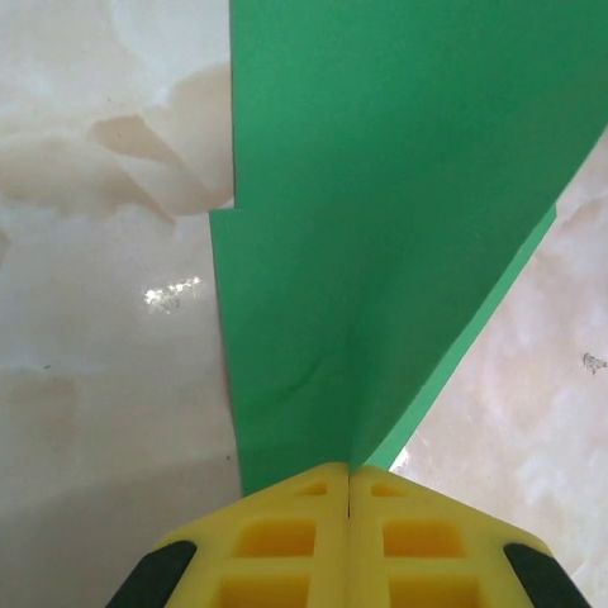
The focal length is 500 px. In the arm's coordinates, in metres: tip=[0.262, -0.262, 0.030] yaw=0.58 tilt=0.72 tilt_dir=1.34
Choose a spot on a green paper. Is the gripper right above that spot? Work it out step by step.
Green paper: pixel (412, 133)
Spot straight below the gripper: (316, 471)
Offset right in the image ≈ 0.027 m
Offset up in the image ≈ 0.078 m
Image right, in the arm's axes = (cos(yaw), sin(yaw)) = (cos(0.58), sin(0.58)) = (0.836, 0.548)
Image up, in the arm's axes = (-sin(yaw), cos(yaw)) = (-0.548, 0.836)
Move = offset right * image right + offset up * image up = 0.027 * (0.836, 0.548) + 0.078 * (-0.548, 0.836) = (-0.020, 0.080) m
Goal = tip + move = (0.262, -0.262) + (-0.020, 0.080) = (0.242, -0.182) m
Distance to move = sqrt((-0.020)^2 + 0.080^2) = 0.082 m
Lined up (within 0.02 m)? 0.082 >= 0.02, so no
